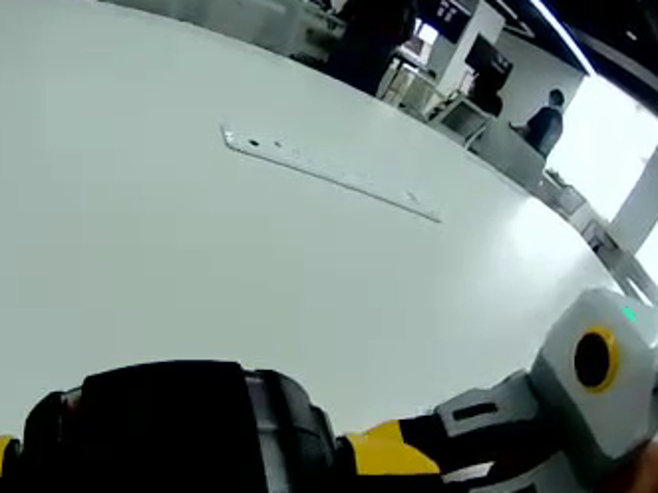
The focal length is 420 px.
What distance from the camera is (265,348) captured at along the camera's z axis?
21.5 cm

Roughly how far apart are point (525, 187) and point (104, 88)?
169.9 centimetres

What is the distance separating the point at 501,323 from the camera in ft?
1.360

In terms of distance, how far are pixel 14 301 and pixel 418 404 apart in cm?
23.5

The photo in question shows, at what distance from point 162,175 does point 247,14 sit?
778 mm

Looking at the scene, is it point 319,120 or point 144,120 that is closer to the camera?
point 144,120

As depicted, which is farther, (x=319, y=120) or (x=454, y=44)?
(x=454, y=44)

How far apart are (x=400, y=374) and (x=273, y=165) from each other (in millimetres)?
231

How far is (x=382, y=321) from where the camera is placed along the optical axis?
29.3 cm

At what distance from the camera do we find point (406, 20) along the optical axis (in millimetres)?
2582

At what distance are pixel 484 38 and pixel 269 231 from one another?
423.2 cm

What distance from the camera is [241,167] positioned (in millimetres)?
356

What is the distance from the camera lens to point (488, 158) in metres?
1.537

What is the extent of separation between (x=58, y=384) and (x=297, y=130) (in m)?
0.437

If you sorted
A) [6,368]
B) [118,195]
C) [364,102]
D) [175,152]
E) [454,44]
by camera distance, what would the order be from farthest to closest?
1. [454,44]
2. [364,102]
3. [175,152]
4. [118,195]
5. [6,368]

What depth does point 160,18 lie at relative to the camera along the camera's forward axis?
2.450ft

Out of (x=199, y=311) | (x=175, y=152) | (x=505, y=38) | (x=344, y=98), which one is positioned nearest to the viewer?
(x=199, y=311)

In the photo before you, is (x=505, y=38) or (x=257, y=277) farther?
(x=505, y=38)

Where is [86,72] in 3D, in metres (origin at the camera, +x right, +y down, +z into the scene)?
(-0.246, -0.193, 0.365)

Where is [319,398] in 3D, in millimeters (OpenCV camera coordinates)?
(-2, 78, 209)

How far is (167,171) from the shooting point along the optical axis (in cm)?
29.2

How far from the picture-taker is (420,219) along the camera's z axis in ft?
1.650

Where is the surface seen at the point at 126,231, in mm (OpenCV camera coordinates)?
(-116, -9, 222)
